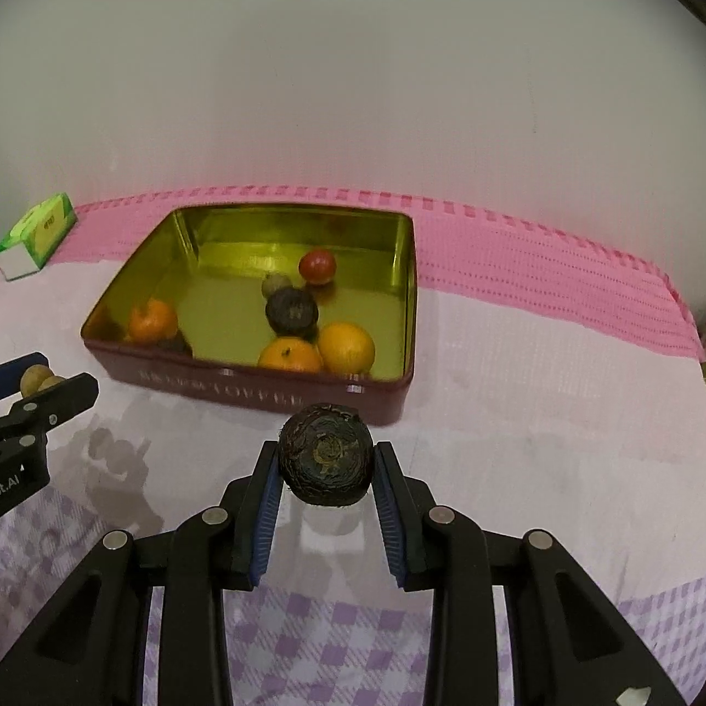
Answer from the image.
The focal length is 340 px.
Once the picture is rotated 180 degrees, which would have the larger top-origin y pixel value, the red tomato-like fruit near <317, 266> or the dark wrinkled fruit near <327, 449>?
the red tomato-like fruit
If you crop this photo from the top edge downward, is the red tomato-like fruit near <317, 266> the last of the two to be cut away, compared with the dark wrinkled fruit near <327, 449>?
no
